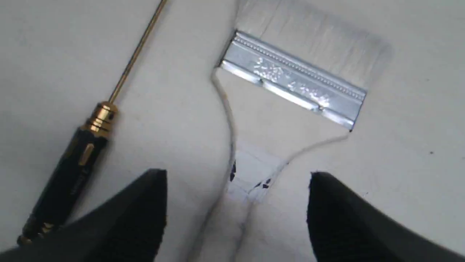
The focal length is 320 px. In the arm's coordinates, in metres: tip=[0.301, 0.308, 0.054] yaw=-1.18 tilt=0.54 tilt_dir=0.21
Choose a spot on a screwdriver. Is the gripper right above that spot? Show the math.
Screwdriver: at (63, 188)
Going straight down, the gripper lands at: (223, 185)
Offset right in the image ≈ -0.085 m
Offset up in the image ≈ -0.002 m
Image right, in the arm's axes = (cos(yaw), sin(yaw)) = (cos(-1.18), sin(-1.18)) = (0.381, -0.925)
Image up, in the arm's axes = (-sin(yaw), cos(yaw)) = (0.925, 0.381)
Move = offset right · image right + offset up · image up = -0.085 · (0.381, -0.925) + (-0.002) · (0.925, 0.381) = (-0.034, 0.078) m
Goal = tip + move = (0.301, 0.308) + (-0.034, 0.078) = (0.267, 0.386) m
Distance to move = √((-0.034)² + 0.078²) = 0.085 m
Lined up (within 0.02 m)? 0.085 ≥ 0.02, so no
